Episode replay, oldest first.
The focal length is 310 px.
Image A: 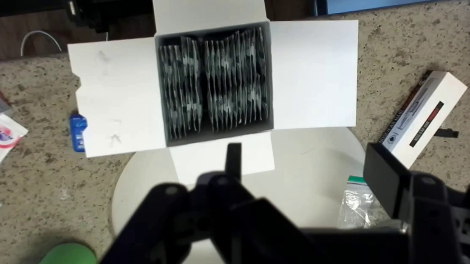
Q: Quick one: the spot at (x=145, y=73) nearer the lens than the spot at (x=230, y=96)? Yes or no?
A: yes
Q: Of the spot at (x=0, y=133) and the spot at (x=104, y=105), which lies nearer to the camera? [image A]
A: the spot at (x=104, y=105)
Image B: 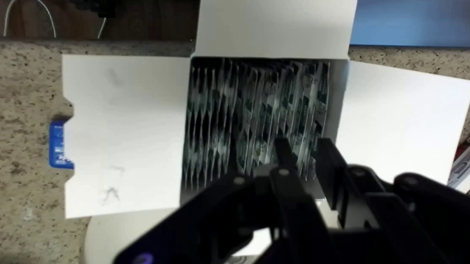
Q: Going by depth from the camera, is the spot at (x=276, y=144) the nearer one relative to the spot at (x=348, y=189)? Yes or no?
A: no
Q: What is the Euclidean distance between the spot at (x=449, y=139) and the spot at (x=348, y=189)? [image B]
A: 121mm
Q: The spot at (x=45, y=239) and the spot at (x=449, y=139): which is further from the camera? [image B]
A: the spot at (x=45, y=239)
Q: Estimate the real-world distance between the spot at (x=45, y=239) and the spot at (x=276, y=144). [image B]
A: 332mm
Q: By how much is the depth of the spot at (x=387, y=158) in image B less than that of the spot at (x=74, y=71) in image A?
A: 36mm
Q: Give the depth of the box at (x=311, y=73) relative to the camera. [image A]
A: 277mm
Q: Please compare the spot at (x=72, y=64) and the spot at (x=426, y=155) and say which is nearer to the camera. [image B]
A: the spot at (x=72, y=64)
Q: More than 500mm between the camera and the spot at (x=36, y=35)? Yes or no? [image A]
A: yes
